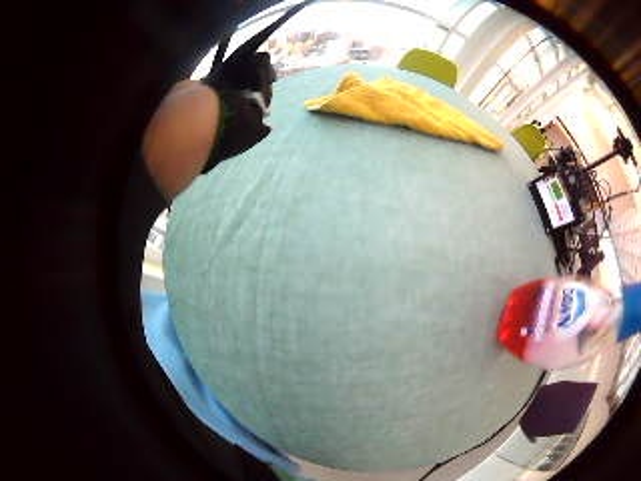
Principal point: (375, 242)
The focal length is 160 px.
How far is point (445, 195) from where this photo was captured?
0.19 m

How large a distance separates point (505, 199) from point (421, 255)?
0.22 m

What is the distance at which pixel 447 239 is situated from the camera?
0.579 feet

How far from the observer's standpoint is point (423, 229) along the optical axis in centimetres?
17.4

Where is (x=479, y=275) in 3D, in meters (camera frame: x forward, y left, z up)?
(0.173, -0.127, -0.041)

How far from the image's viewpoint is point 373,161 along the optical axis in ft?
0.61

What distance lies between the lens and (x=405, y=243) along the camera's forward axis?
16.5 centimetres

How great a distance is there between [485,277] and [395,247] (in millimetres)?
126

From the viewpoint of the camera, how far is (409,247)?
0.17m

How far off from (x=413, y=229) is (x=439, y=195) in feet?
0.21

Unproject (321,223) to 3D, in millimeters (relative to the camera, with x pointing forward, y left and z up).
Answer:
(150, 51, 18)

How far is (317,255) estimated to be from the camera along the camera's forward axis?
14.1 cm

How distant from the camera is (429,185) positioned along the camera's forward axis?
19.2 cm

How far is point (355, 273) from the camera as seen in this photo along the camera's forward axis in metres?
0.14

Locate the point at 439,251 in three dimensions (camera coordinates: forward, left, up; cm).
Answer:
(17.0, -6.9, -1.0)
